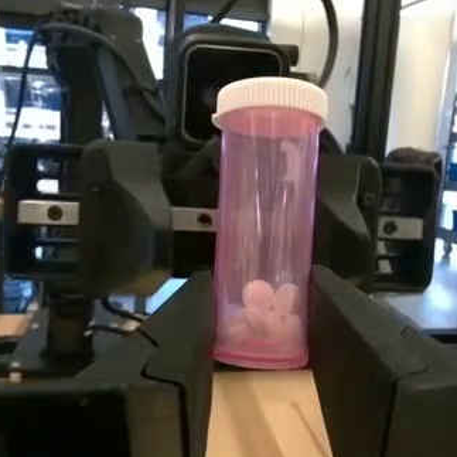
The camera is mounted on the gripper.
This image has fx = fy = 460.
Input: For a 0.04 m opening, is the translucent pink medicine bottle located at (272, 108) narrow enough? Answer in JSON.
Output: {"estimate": true}
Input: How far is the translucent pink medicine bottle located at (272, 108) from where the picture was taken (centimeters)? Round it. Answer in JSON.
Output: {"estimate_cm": 10}
